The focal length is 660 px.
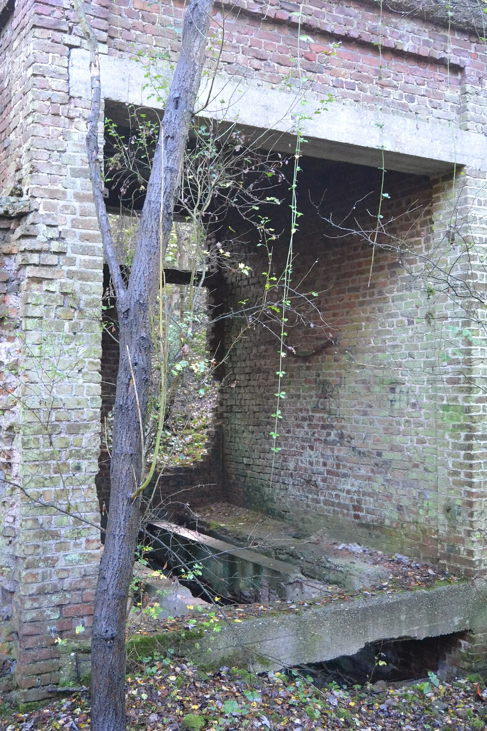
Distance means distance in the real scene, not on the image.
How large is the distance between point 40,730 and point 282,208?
594 cm

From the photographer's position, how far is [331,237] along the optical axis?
21.8ft

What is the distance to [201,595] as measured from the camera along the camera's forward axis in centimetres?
763

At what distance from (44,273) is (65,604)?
6.36 feet

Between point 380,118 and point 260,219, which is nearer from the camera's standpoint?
point 380,118

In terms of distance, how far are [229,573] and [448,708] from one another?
2.80 meters

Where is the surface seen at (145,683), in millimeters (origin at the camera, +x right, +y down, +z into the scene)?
(-570, 1834, 3954)

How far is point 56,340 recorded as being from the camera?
392cm

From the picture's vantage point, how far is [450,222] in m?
5.65

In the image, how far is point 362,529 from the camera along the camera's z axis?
21.4 ft

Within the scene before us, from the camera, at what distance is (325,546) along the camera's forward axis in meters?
6.71

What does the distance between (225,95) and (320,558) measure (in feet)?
13.9

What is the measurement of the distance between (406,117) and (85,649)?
180 inches

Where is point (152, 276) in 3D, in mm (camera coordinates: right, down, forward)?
(-417, -408, 2962)

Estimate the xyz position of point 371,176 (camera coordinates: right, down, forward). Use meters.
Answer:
(1.27, -1.87, 6.41)

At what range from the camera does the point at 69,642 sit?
389 cm

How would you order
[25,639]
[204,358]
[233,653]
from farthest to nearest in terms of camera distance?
[204,358], [233,653], [25,639]

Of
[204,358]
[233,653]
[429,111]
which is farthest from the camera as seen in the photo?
[204,358]

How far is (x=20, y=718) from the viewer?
3.71 m

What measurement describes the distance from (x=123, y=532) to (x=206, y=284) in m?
7.31

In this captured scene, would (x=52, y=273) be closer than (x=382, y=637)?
Yes

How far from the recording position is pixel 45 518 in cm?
387
